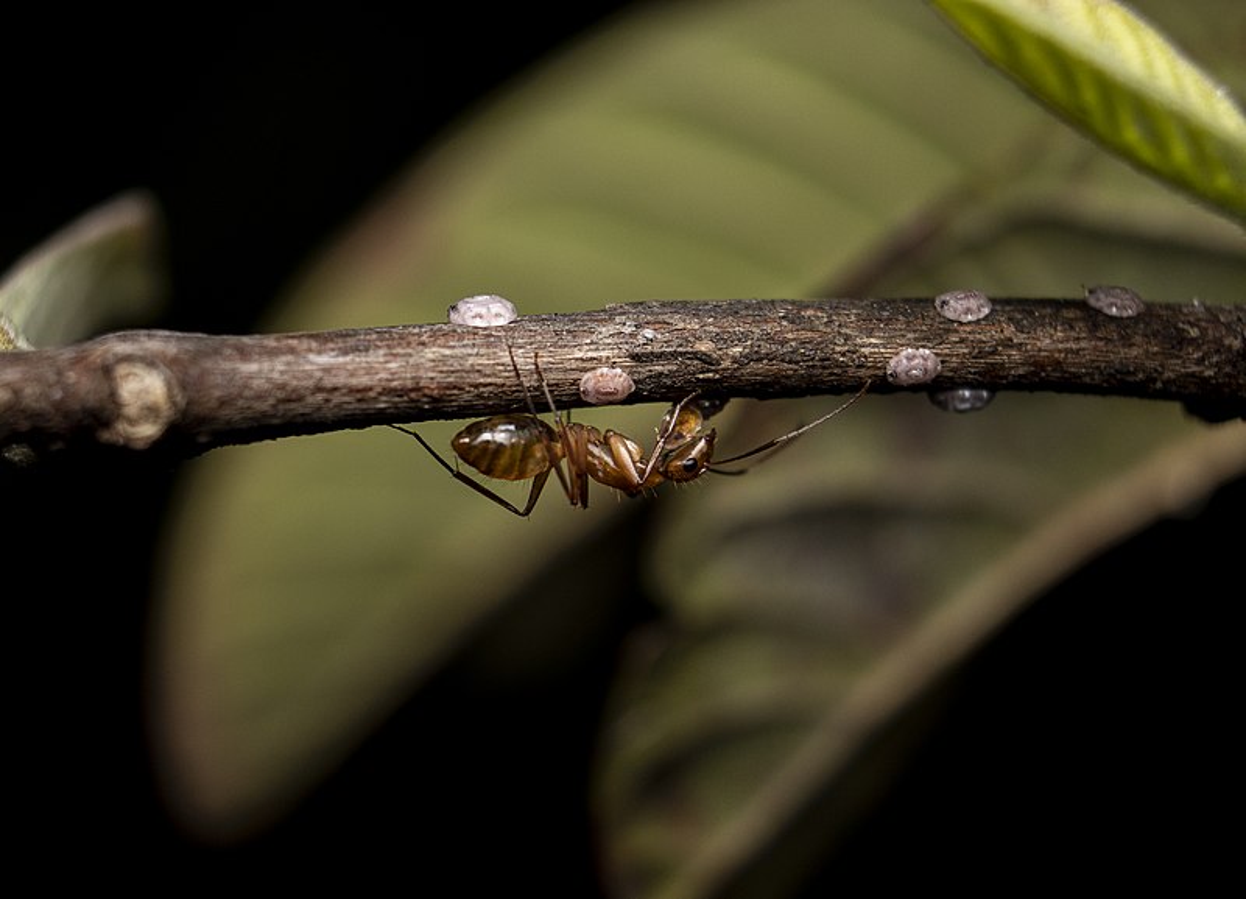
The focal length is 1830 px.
Prompt: Work out how far the ant at x=595, y=447 is from the camera's viewpoint. Answer in millimetres. Tell me briefly.
Response: 50 millimeters or so.

Prompt: Work out how far pixel x=1123, y=670 is from the camera's viewpoint. Answer in millimetres. Tell me briefly.
Response: About 55 millimeters from the camera.

Prompt: Depth of pixel x=488, y=751 from the viewer? Answer in millimetres. Tell me briefly.
Response: Maybe 68 millimeters.

Prompt: How much distance separates the camera from pixel x=312, y=717? Answer in millimetres. Tell me briefly.
Response: Roughly 55 millimeters.

